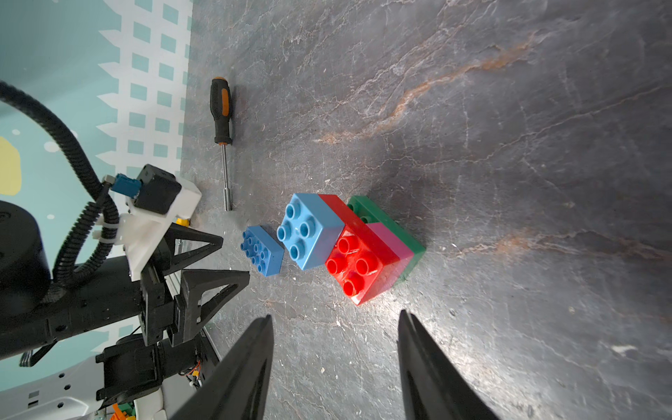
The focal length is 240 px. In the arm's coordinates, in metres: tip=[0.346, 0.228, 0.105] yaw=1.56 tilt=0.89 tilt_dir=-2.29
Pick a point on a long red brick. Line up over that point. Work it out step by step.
Long red brick: pixel (358, 263)
Going straight down, the gripper lands at: (432, 290)
Error right in the picture ≈ -0.017 m
Error up in the picture ≈ 0.023 m
Picture right, in the arm's axes = (cos(yaw), sin(yaw)) = (cos(1.56), sin(1.56)) = (0.011, 1.000)
Picture up, in the arm's axes = (-sin(yaw), cos(yaw)) = (-1.000, 0.011)
Move = error right × picture right + error up × picture up = -0.017 × (0.011, 1.000) + 0.023 × (-1.000, 0.011) = (-0.023, -0.017) m
Goal = tip + move = (0.346, 0.228) + (-0.023, -0.017) = (0.323, 0.211) m
Length of the move = √((-0.023)² + (-0.017)²) = 0.029 m
Lined up before moving (within 0.02 m)? 0.029 ≥ 0.02, so no
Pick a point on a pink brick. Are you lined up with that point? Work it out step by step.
Pink brick: pixel (396, 244)
Going straight down, the gripper lands at: (432, 290)
Error right in the picture ≈ -0.011 m
Error up in the picture ≈ 0.031 m
Picture right, in the arm's axes = (cos(yaw), sin(yaw)) = (cos(1.56), sin(1.56)) = (0.011, 1.000)
Picture up, in the arm's axes = (-sin(yaw), cos(yaw)) = (-1.000, 0.011)
Move = error right × picture right + error up × picture up = -0.011 × (0.011, 1.000) + 0.031 × (-1.000, 0.011) = (-0.031, -0.011) m
Goal = tip + move = (0.346, 0.228) + (-0.031, -0.011) = (0.315, 0.217) m
Length of the move = √((-0.031)² + (-0.011)²) = 0.033 m
Lined up (within 0.02 m)? 0.033 ≥ 0.02, so no
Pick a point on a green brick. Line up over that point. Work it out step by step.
Green brick: pixel (385, 219)
Going straight down, the gripper lands at: (432, 290)
Error right in the picture ≈ -0.029 m
Error up in the picture ≈ 0.046 m
Picture right, in the arm's axes = (cos(yaw), sin(yaw)) = (cos(1.56), sin(1.56)) = (0.011, 1.000)
Picture up, in the arm's axes = (-sin(yaw), cos(yaw)) = (-1.000, 0.011)
Move = error right × picture right + error up × picture up = -0.029 × (0.011, 1.000) + 0.046 × (-1.000, 0.011) = (-0.046, -0.028) m
Goal = tip + move = (0.346, 0.228) + (-0.046, -0.028) = (0.300, 0.200) m
Length of the move = √((-0.046)² + (-0.028)²) = 0.054 m
Lined up before moving (within 0.02 m)? 0.054 ≥ 0.02, so no
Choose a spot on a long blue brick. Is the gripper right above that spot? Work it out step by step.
Long blue brick: pixel (262, 251)
Going straight down, the gripper lands at: (432, 290)
Error right in the picture ≈ -0.183 m
Error up in the picture ≈ 0.011 m
Picture right, in the arm's axes = (cos(yaw), sin(yaw)) = (cos(1.56), sin(1.56)) = (0.011, 1.000)
Picture up, in the arm's axes = (-sin(yaw), cos(yaw)) = (-1.000, 0.011)
Move = error right × picture right + error up × picture up = -0.183 × (0.011, 1.000) + 0.011 × (-1.000, 0.011) = (-0.013, -0.183) m
Goal = tip + move = (0.346, 0.228) + (-0.013, -0.183) = (0.333, 0.045) m
Length of the move = √((-0.013)² + (-0.183)²) = 0.183 m
Lined up (within 0.02 m)? 0.183 ≥ 0.02, so no
